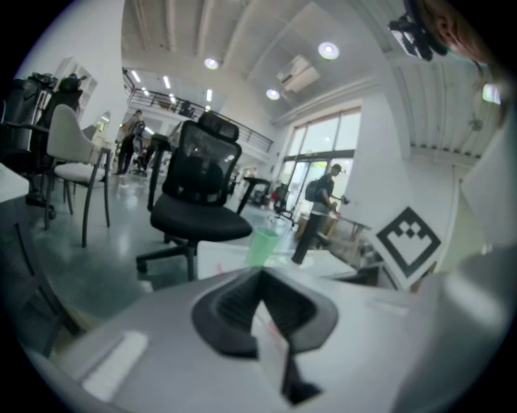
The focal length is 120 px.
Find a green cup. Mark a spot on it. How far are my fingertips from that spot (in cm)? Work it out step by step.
Where the fingertips would meet: pixel (268, 262), depth ≈ 11.0 cm
Green cup: pixel (264, 239), depth ≈ 25.9 cm
Ahead = object depth - fingertip depth = 25.9 - 11.0 = 14.9 cm
Right of the fingertips ≈ 0.3 cm
Down from the fingertips ≈ 2.0 cm
Distance = √(ahead² + right² + down²) = √(14.9² + 0.3² + 2.0²) = 15.0 cm
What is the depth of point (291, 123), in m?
4.92
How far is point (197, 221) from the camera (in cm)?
49.3
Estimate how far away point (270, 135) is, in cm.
570.2
